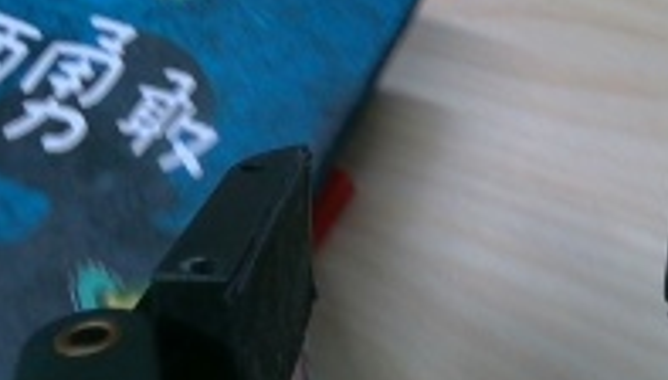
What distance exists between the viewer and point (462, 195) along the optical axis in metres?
0.177

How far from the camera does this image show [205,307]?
73mm

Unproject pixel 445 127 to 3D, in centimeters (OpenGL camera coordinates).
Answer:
(2.9, 1.6, -18.7)

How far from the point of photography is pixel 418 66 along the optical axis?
0.198 metres

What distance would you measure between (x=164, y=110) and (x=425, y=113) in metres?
0.068

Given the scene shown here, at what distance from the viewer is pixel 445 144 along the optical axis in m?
0.185

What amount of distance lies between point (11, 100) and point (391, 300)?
0.305 ft

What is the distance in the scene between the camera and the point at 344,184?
18.1 cm

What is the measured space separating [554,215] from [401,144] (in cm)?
4.3

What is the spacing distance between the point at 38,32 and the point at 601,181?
0.136 m

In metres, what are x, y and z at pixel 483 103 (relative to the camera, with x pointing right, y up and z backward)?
(0.039, 0.023, -0.189)

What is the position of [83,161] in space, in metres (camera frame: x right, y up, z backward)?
(-0.050, 0.006, -0.154)

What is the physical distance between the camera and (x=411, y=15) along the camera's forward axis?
0.163 metres

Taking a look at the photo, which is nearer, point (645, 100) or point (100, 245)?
point (100, 245)

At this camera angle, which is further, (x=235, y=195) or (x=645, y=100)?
(x=645, y=100)

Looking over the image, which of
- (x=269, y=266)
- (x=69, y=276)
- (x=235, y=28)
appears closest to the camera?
(x=269, y=266)

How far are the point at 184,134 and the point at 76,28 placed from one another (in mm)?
42

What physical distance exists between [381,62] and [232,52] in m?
0.033

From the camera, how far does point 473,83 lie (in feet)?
0.631

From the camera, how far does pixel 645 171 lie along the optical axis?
0.560ft

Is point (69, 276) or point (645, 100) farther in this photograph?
point (645, 100)

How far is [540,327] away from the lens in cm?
15.8

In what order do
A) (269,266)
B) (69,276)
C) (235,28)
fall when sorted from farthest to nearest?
(235,28) > (69,276) > (269,266)
